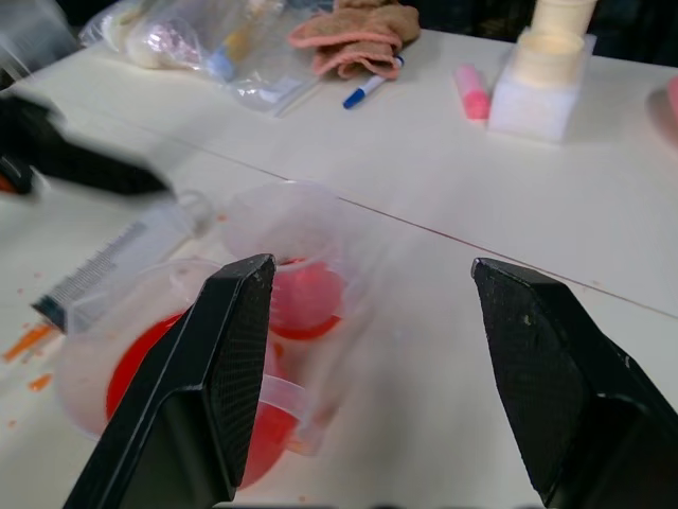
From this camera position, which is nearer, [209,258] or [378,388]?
[378,388]

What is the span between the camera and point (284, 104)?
516mm

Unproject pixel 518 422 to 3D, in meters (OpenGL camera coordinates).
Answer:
(0.035, -0.032, -0.080)

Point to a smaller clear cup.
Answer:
(284, 239)

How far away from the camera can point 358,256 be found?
34.7 centimetres

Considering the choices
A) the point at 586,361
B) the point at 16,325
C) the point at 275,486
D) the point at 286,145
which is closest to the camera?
the point at 586,361

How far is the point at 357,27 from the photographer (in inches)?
21.18

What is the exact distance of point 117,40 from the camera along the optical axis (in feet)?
1.976

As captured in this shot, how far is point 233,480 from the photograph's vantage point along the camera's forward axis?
0.069 m

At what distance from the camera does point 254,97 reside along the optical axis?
0.527m

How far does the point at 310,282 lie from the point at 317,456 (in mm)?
104

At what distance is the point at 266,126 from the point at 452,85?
0.229 metres

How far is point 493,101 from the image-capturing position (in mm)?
423

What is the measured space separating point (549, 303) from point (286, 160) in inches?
15.81

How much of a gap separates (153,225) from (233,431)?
14.25 inches

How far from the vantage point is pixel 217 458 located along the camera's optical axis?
0.065 meters

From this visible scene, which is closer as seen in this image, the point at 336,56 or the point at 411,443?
the point at 411,443

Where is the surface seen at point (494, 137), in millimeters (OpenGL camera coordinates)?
(162, 118, -429)
